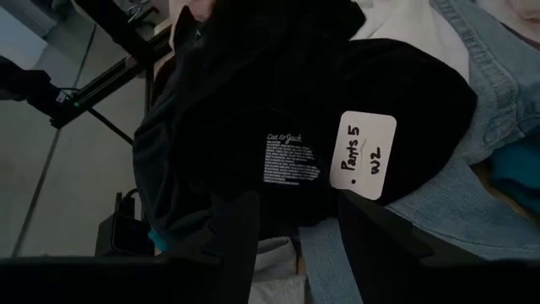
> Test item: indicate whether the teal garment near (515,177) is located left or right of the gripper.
Right.
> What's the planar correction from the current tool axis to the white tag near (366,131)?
Right 2 inches, then up 0 inches.
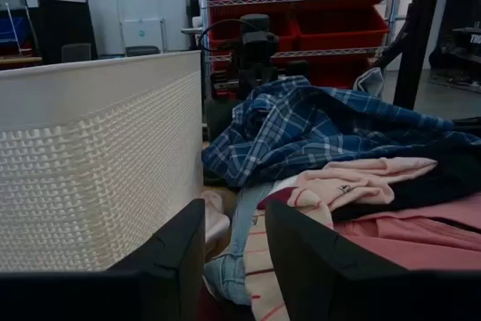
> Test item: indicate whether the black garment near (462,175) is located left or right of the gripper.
Right.
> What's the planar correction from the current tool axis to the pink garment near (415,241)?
Right 5 inches, then down 2 inches.
